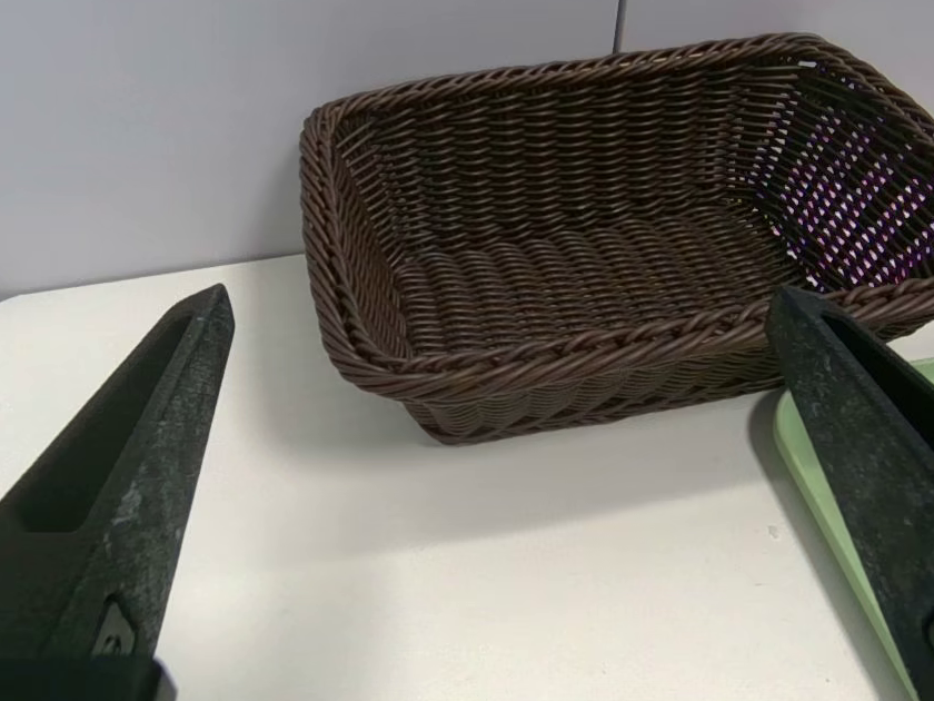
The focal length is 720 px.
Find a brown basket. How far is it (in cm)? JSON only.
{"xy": [620, 219], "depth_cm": 44.1}
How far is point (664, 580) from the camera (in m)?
0.303
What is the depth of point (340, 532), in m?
0.328
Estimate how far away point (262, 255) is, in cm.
45.6
